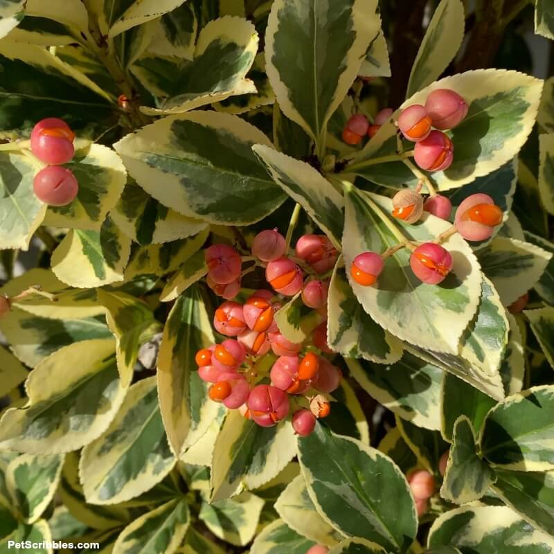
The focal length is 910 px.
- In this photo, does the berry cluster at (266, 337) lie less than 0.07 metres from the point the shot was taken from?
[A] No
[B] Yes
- [A]
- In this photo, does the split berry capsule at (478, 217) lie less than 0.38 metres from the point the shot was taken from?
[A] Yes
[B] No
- [A]
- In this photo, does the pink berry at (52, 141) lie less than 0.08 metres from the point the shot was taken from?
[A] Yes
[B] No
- [B]
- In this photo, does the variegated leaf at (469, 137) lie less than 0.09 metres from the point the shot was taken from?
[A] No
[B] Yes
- [A]
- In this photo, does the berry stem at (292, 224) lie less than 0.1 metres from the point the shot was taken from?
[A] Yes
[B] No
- [B]
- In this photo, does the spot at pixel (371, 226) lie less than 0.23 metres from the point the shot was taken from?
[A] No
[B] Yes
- [B]
